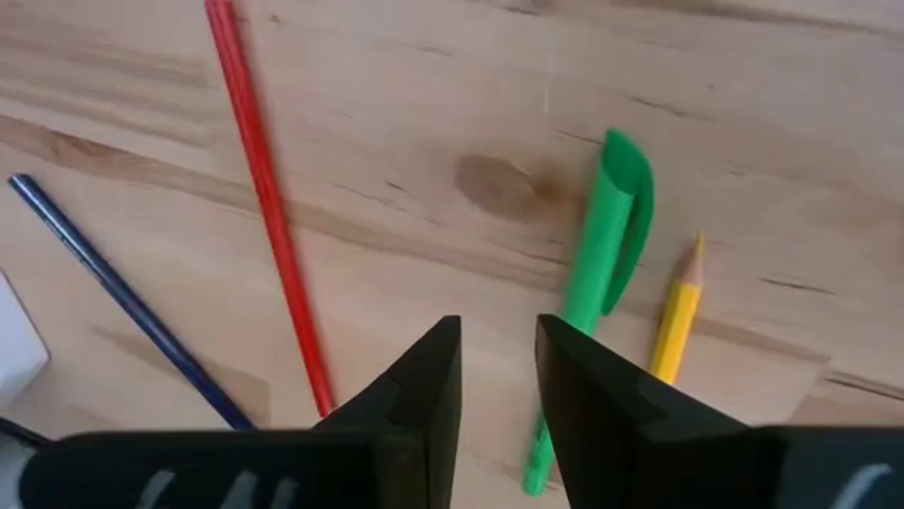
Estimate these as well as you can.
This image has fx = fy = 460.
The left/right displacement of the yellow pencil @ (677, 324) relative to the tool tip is 5.2 cm right.
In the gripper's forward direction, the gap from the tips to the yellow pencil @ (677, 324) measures 2.2 cm.
